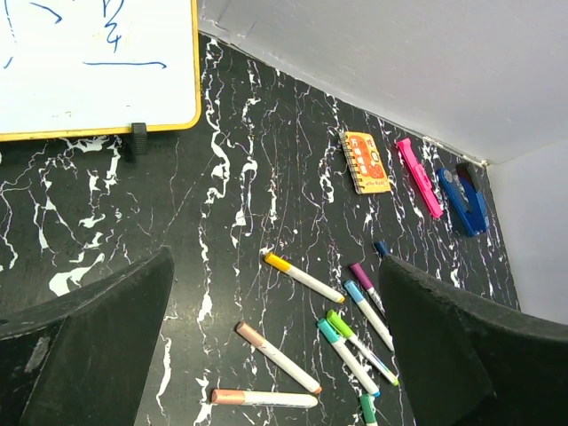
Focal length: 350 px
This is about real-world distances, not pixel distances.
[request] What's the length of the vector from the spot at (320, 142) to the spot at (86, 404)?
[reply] 48.8 cm
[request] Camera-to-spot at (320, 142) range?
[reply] 53.2 cm
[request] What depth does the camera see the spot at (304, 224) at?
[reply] 46.3 cm
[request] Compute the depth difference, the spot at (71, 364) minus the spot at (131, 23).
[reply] -23.3 cm
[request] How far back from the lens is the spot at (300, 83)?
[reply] 54.8 cm
